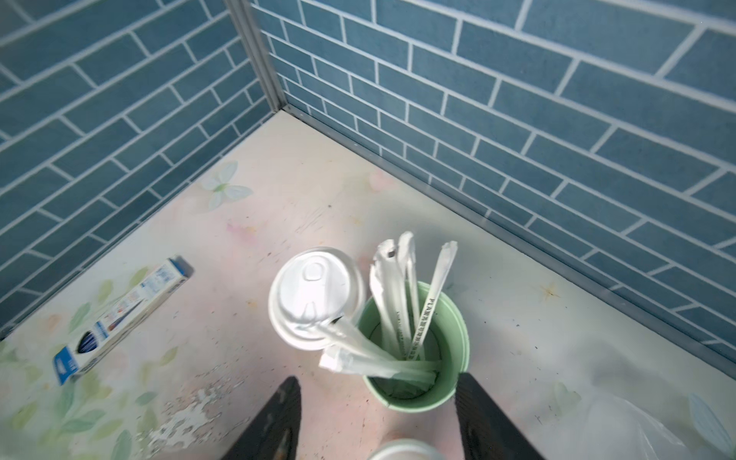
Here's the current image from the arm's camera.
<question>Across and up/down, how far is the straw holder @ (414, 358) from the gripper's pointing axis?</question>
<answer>right by 0.048m and down by 0.162m</answer>
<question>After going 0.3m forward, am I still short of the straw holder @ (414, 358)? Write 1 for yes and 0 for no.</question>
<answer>0</answer>
